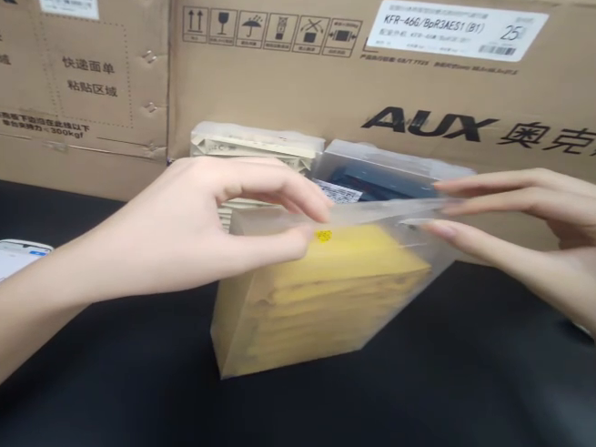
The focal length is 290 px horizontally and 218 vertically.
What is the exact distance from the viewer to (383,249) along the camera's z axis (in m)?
0.190

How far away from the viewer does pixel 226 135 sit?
1.001 feet

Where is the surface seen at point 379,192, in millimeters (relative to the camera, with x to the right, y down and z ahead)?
(85, -47, 337)

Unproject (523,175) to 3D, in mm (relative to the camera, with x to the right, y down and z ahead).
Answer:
(124, -38, 190)

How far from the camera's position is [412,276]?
22.2 centimetres

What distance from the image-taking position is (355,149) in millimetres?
320

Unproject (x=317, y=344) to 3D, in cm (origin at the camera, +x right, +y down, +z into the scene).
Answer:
(1.2, 13.3, 27.2)

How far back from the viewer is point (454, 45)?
0.929 feet

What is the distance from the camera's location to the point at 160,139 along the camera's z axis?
13.75 inches

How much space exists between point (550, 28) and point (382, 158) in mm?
200

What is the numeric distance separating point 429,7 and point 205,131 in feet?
0.843

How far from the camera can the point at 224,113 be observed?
12.90 inches

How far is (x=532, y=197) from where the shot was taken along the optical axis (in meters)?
0.175

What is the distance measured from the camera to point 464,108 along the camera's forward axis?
32.9cm
